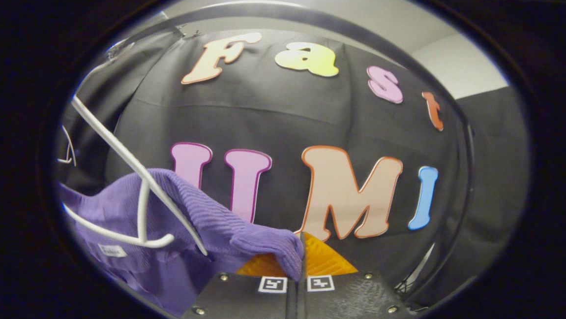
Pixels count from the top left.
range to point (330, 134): 407 mm
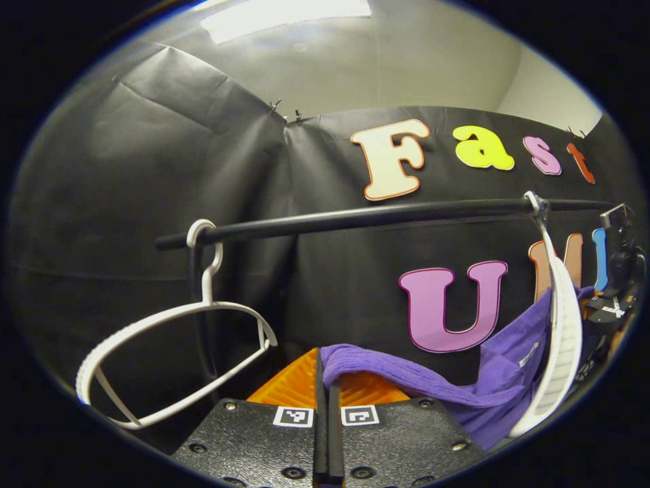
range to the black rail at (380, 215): 160 mm
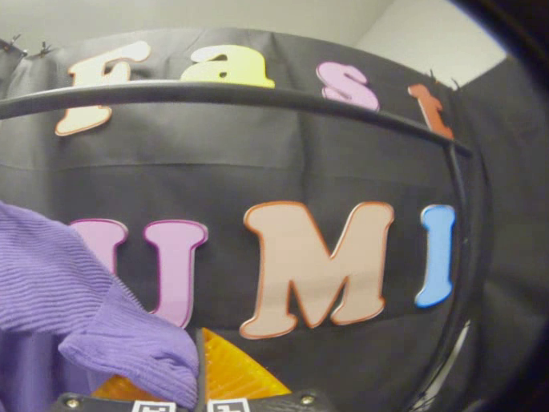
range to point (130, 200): 447 mm
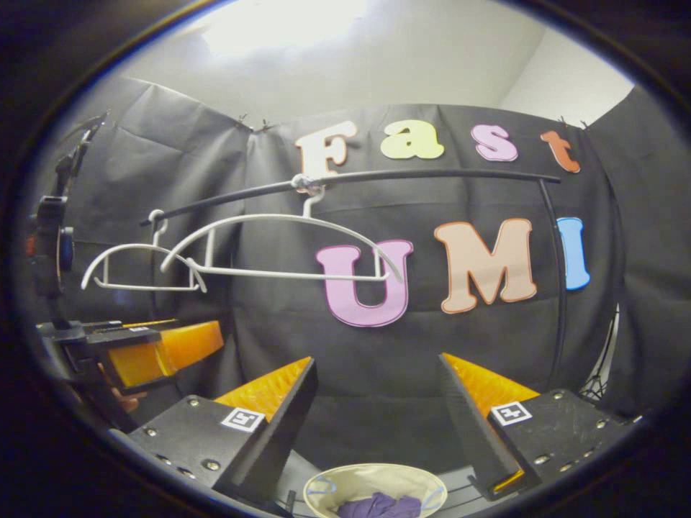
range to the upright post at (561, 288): 289 mm
